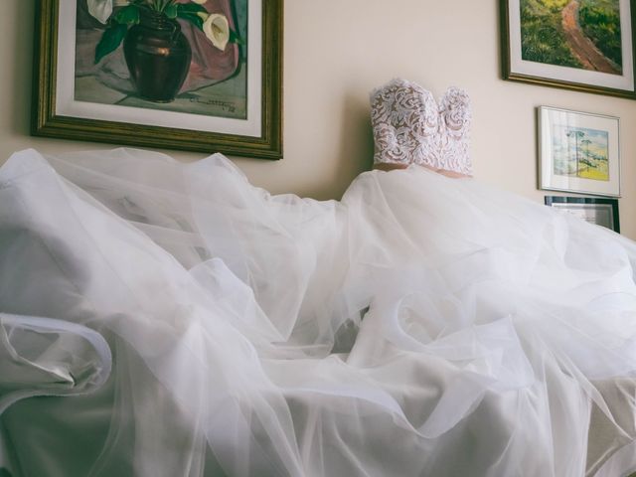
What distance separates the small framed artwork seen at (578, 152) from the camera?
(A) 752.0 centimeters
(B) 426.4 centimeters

B

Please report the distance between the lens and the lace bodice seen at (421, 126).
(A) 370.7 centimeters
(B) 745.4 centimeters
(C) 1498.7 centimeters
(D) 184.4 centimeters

A

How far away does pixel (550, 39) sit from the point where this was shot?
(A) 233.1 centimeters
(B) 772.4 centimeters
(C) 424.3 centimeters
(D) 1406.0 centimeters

C

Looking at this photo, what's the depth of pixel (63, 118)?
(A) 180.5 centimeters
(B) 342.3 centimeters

B

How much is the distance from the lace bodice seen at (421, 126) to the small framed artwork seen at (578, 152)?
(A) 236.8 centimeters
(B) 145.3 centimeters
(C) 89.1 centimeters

C

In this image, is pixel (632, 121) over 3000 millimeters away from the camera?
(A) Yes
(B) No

A

